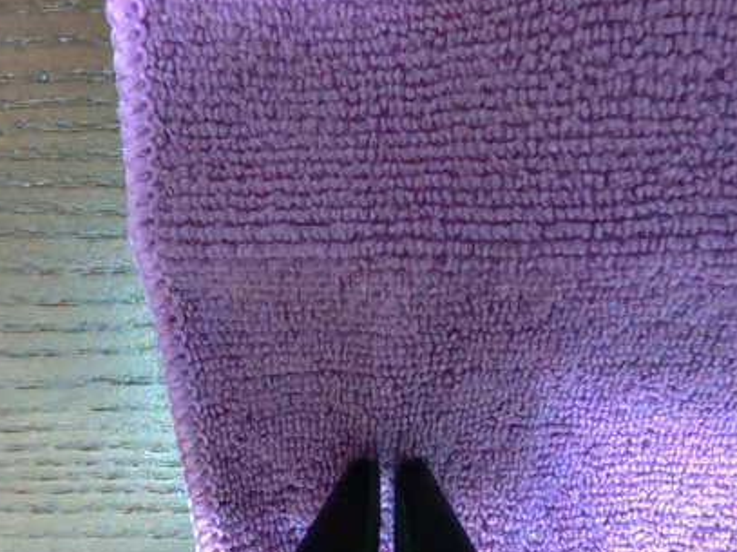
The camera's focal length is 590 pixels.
**need distance the point at x=127, y=13 to the point at x=267, y=301
A: 0.04 metres
B: 0.07 metres**
A: 0.04 metres

**Let me check the distance from the point at x=129, y=64 to the point at x=437, y=397.
A: 0.11 metres
B: 0.06 metres
C: 0.03 metres
D: 0.02 metres**
B: 0.06 metres

**Range to the point at x=129, y=64?
A: 0.07 metres
B: 0.04 metres**
A: 0.07 metres

